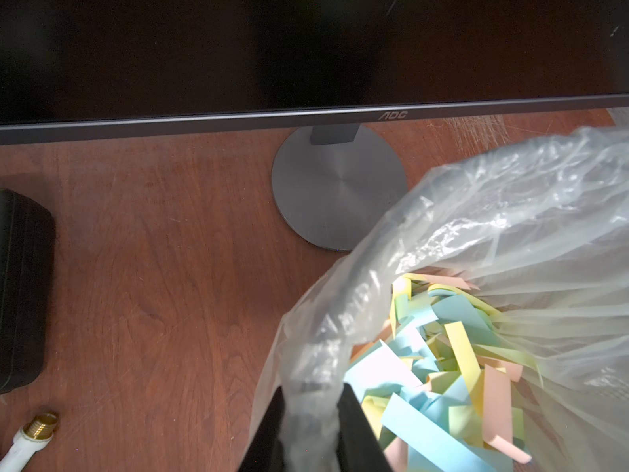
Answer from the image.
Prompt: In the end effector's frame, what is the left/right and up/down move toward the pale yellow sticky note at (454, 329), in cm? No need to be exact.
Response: right by 9 centimetres, then down by 5 centimetres

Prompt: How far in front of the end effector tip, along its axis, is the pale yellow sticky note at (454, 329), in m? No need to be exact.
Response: 0.07 metres

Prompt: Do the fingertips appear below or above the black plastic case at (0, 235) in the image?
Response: below

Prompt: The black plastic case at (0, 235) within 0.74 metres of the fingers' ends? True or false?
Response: true

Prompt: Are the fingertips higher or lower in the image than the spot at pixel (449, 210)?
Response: lower

